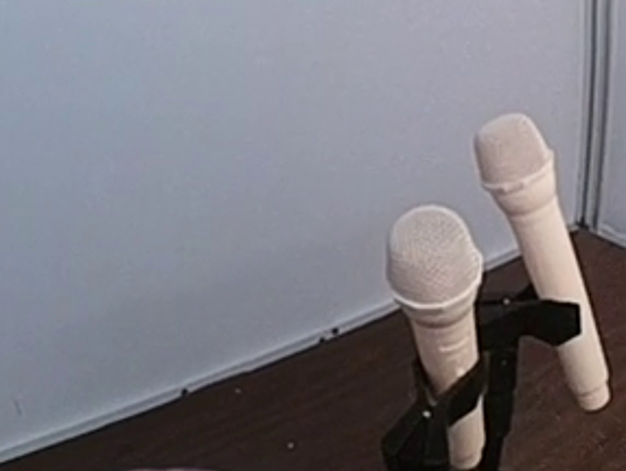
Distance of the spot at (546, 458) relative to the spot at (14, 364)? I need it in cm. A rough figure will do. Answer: 54 centimeters
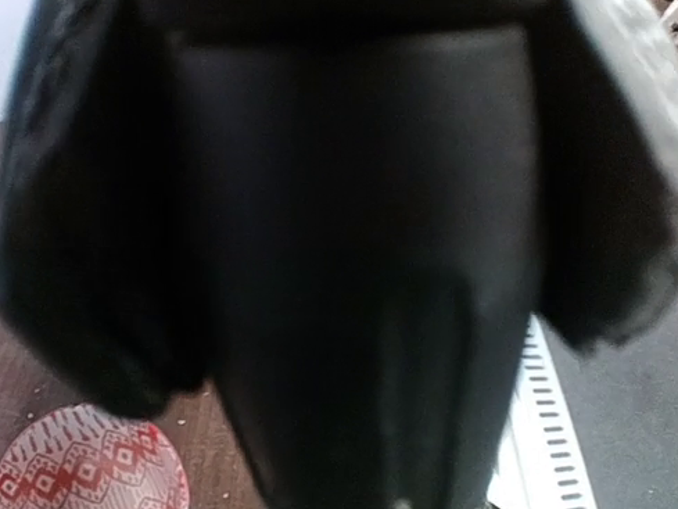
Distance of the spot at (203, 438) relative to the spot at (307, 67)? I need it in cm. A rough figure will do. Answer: 30 centimeters
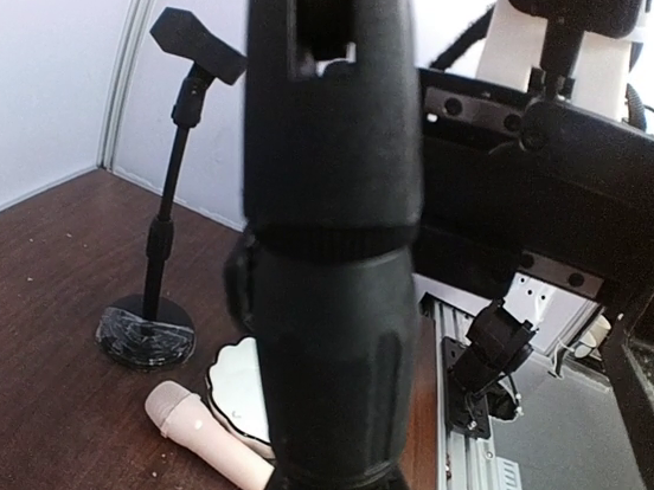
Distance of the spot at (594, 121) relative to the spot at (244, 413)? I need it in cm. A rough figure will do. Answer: 35 centimeters
